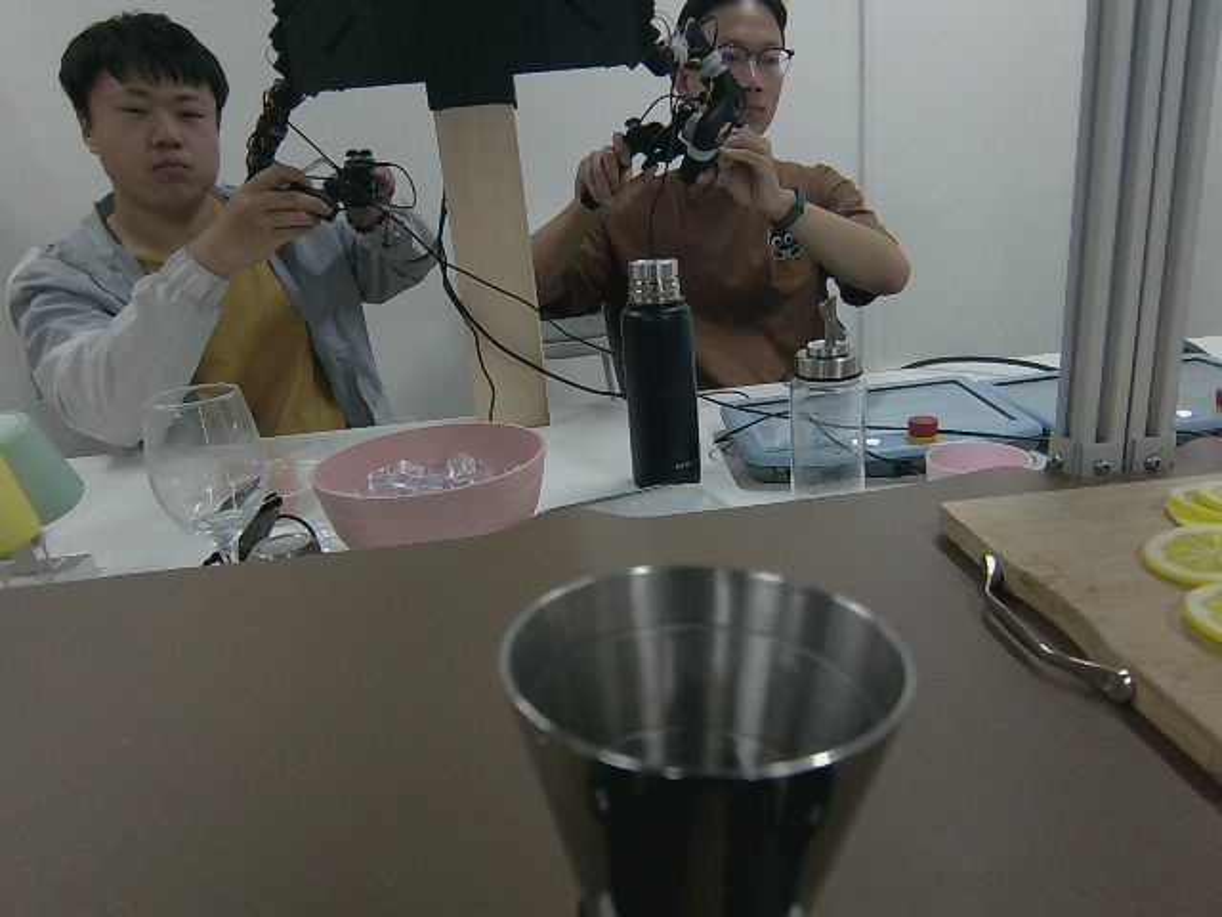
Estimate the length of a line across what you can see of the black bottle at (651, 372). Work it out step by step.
Actual size ≈ 6.7 cm
Opposite edges: (625, 374), (694, 370)
Apparent size = √((694 - 625)² + (374 - 370)²) = 69 px
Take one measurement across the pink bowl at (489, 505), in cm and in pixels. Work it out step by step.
Actual size ≈ 17.4 cm
Opposite edges: (319, 497), (542, 469)
Apparent size = √((542 - 319)² + (497 - 469)²) = 225 px
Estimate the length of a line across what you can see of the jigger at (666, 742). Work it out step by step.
Actual size ≈ 6.7 cm
Opposite edges: (526, 742), (886, 742)
Apparent size = 886 - 526 = 360 px
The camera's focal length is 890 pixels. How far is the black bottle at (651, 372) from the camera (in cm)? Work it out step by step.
Distance from the camera = focal length · actual size / apparent size = 890 · 6.7 / 69 = 86.4 cm
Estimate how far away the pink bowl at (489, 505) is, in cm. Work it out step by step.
Distance from the camera = focal length · actual size / apparent size = 890 · 17.4 / 225 = 68.8 cm
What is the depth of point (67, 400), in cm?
109.3
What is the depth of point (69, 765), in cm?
36.5
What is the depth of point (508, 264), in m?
1.092
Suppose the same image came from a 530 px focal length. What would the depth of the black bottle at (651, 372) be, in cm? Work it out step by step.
Distance from the camera = focal length · actual size / apparent size = 530 · 6.7 / 69 = 51.5 cm
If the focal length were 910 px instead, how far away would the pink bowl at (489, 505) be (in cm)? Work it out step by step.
Distance from the camera = focal length · actual size / apparent size = 910 · 17.4 / 225 = 70.4 cm
